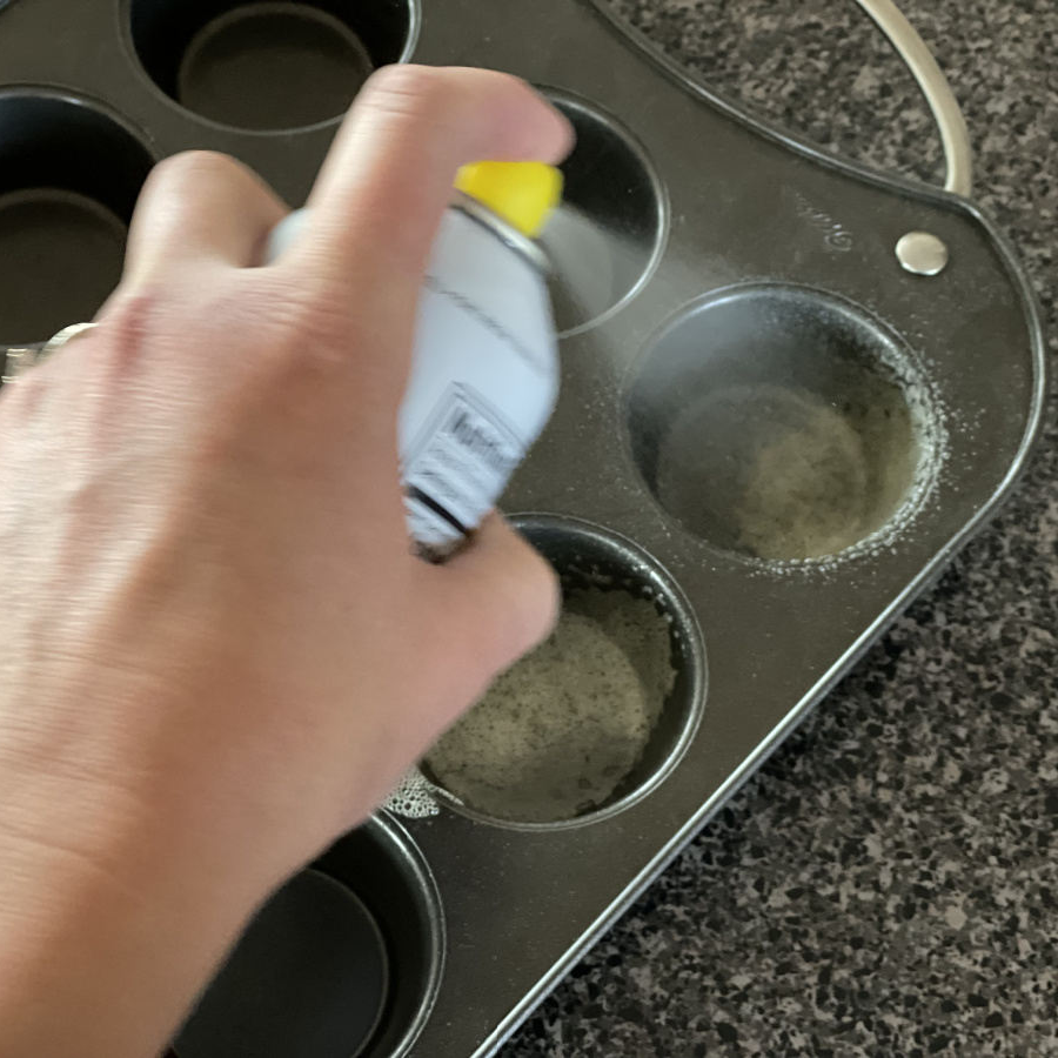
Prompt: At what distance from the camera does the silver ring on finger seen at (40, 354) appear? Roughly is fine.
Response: 0.32 m

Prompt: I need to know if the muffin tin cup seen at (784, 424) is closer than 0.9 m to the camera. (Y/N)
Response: Y

